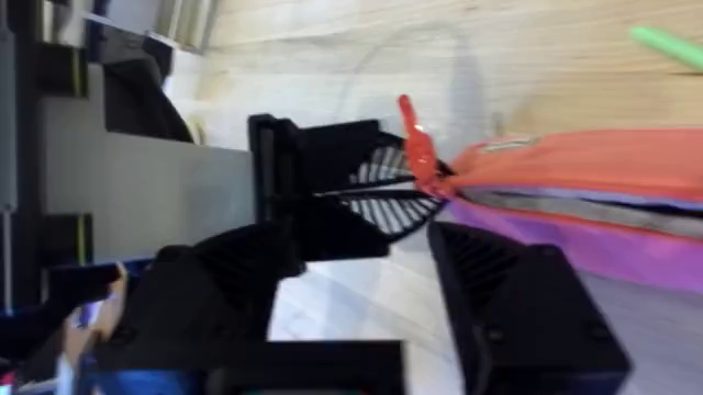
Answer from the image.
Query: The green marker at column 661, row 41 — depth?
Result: About 0.247 meters.
